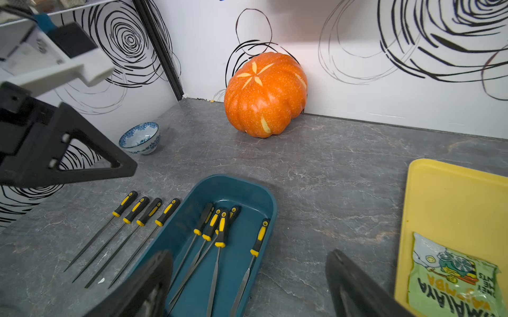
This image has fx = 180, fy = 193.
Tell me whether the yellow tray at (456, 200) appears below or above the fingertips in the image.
In the image, the yellow tray at (456, 200) is above the fingertips.
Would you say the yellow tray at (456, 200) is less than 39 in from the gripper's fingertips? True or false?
True.
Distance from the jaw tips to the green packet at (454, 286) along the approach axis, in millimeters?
That'd be 72 mm.
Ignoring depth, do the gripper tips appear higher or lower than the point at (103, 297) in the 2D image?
The gripper tips are higher in the 2D image.
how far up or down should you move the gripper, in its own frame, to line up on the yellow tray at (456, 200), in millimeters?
The gripper's vertical error to the yellow tray at (456, 200), expressed in its own frame, is 104 mm down.
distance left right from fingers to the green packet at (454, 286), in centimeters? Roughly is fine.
Roughly 26 cm to the right for the green packet at (454, 286).
